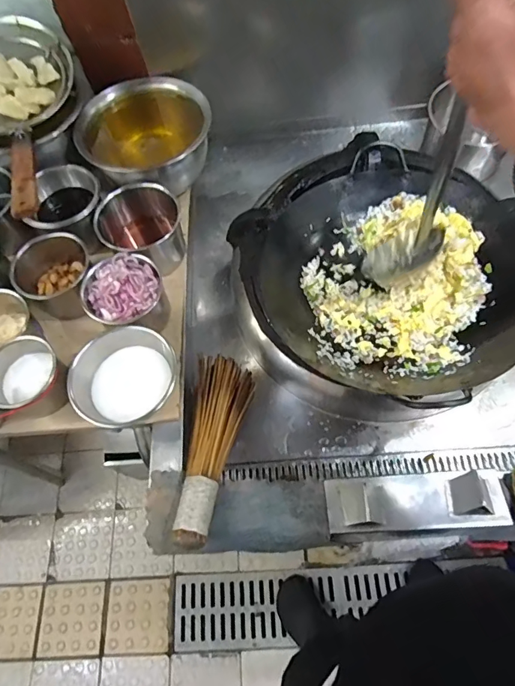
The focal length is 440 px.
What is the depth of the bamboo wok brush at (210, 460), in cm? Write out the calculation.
Opposite edges: (228, 358), (197, 549)
True size across the view ≈ 29.9 cm
Size in the image = sqrt((228 - 197)^2 + (549 - 358)^2) = 193 px
Depth = focal length * true size / size in the image = 440 * 29.9 / 193 = 68.2 cm
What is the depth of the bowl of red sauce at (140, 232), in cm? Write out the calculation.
Opposite edges: (162, 186), (162, 276)
True size across the view ≈ 16.8 cm
Size in the image = 276 - 186 = 90 px
Depth = focal length * true size / size in the image = 440 * 16.8 / 90 = 82.1 cm
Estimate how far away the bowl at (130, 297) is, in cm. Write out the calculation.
Opposite edges: (80, 297), (168, 298)
True size across the view ≈ 15.3 cm
Size in the image = sqrt((168 - 80)^2 + (298 - 297)^2) = 88 px
Depth = focal length * true size / size in the image = 440 * 15.3 / 88 = 76.5 cm
